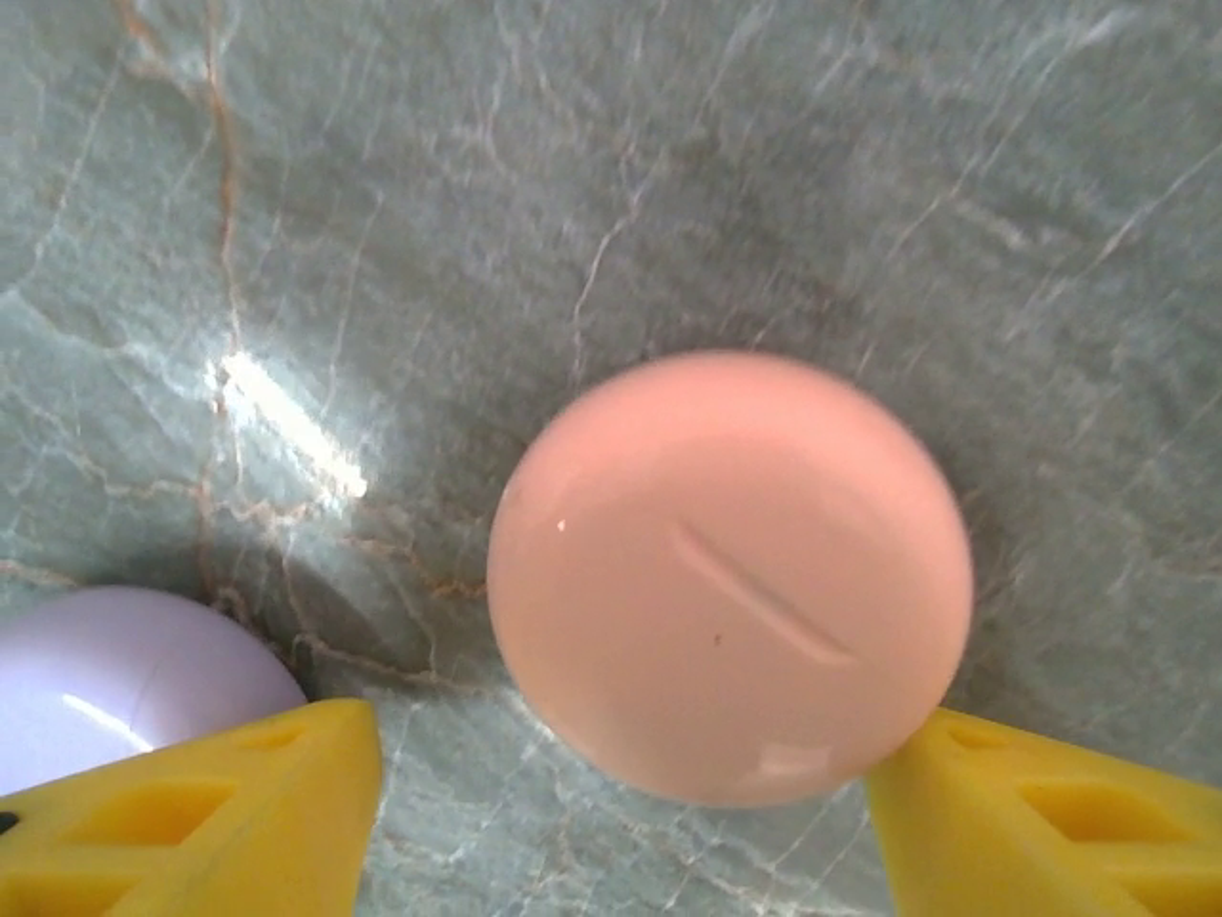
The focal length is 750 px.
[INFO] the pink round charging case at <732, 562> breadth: 4.7 cm
